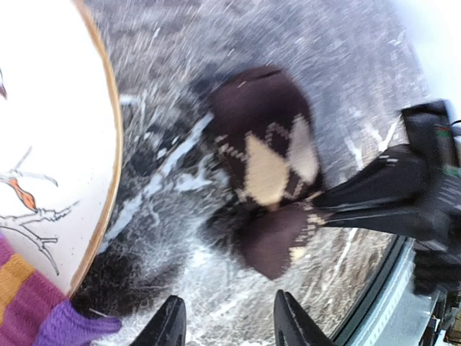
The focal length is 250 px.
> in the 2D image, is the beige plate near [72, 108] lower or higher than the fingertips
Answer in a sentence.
The beige plate near [72, 108] is higher in the 2D image.
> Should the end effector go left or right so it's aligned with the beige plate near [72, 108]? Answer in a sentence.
For the beige plate near [72, 108], it's left.
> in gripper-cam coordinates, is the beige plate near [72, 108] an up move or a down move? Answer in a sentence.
The gripper should go up.
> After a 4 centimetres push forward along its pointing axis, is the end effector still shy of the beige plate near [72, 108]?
no
